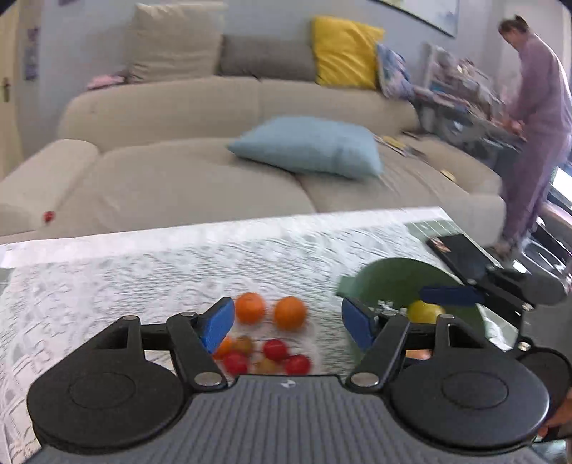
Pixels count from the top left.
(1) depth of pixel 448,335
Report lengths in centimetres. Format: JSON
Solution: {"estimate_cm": 7.5}
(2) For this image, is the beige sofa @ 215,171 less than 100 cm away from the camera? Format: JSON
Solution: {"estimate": true}
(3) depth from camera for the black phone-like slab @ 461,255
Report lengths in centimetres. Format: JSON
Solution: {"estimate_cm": 50.1}
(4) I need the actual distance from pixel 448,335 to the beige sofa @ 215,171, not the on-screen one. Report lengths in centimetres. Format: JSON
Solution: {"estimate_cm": 71.8}
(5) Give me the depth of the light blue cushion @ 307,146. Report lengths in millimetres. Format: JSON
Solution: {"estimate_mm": 724}
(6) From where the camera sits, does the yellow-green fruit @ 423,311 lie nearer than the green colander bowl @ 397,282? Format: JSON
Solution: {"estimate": true}
